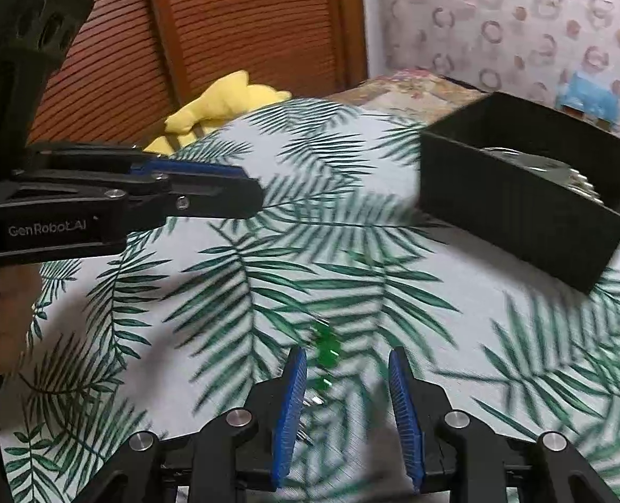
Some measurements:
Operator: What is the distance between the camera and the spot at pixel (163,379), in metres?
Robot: 0.150 metres
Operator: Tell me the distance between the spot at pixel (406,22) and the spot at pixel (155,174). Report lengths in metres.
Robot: 2.264 metres
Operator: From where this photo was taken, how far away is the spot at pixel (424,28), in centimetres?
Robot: 164.3 centimetres
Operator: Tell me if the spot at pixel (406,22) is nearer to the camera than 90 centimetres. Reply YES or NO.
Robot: NO
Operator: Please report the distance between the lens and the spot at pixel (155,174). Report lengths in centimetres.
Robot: 11.2 centimetres
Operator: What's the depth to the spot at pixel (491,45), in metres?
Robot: 1.423 metres
